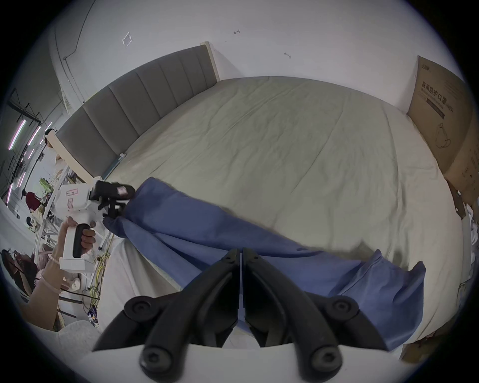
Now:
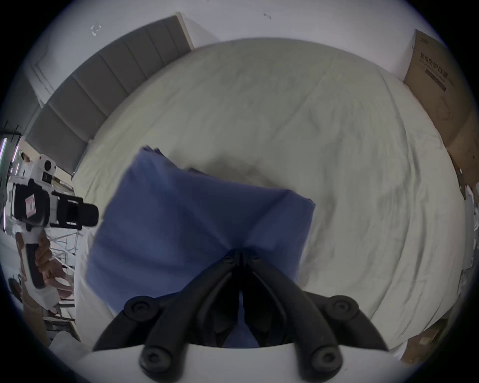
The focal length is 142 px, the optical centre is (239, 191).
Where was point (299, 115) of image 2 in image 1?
[314, 167]
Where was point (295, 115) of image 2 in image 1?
[311, 167]
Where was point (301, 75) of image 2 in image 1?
[317, 127]
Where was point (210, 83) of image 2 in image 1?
[245, 129]
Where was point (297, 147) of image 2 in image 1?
[311, 192]
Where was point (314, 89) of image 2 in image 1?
[326, 142]
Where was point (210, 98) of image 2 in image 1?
[247, 145]
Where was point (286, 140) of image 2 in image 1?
[304, 187]
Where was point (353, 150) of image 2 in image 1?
[350, 193]
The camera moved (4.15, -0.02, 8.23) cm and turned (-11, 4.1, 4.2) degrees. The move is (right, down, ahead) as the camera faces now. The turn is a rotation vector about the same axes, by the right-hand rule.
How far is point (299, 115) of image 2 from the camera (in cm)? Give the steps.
Match in image 1: (314, 167)
Lens distortion: too large to triangulate
Estimated depth ≈ 17.7 cm
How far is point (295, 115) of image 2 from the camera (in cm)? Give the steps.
Match in image 1: (311, 167)
Lens distortion: too large to triangulate
Estimated depth ≈ 17.8 cm
